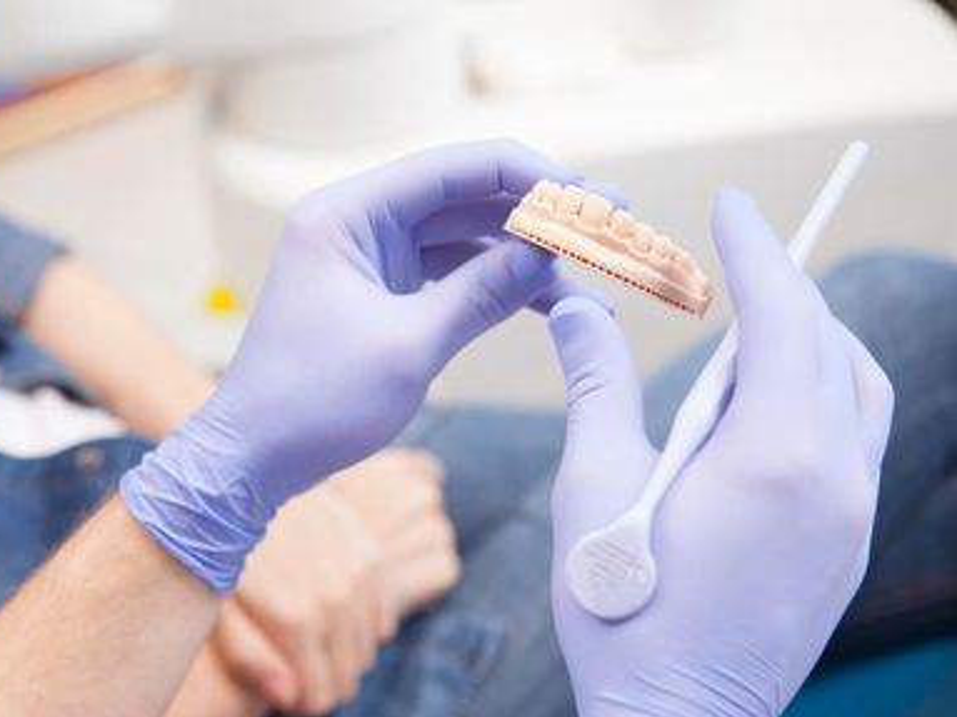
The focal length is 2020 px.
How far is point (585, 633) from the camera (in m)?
0.62
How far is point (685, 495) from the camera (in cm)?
60.5
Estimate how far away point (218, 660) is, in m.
0.79
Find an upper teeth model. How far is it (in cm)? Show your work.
Position in the image: (610, 243)
Opposite edges: (520, 201), (713, 296)
Size in the image = sqrt((713 - 520)^2 + (296 - 201)^2) = 215 px
Real size ≈ 6.7 cm
Distance from the camera = focal length * real size / size in the image = 2020 * 6.7 / 215 = 62.9 cm
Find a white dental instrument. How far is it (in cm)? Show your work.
Position in the image: (625, 540)
Opposite edges: (590, 610), (860, 141)
Size in the image = sqrt((860 - 590)^2 + (610 - 141)^2) = 541 px
Real size ≈ 16.3 cm
Distance from the camera = focal length * real size / size in the image = 2020 * 16.3 / 541 = 60.9 cm
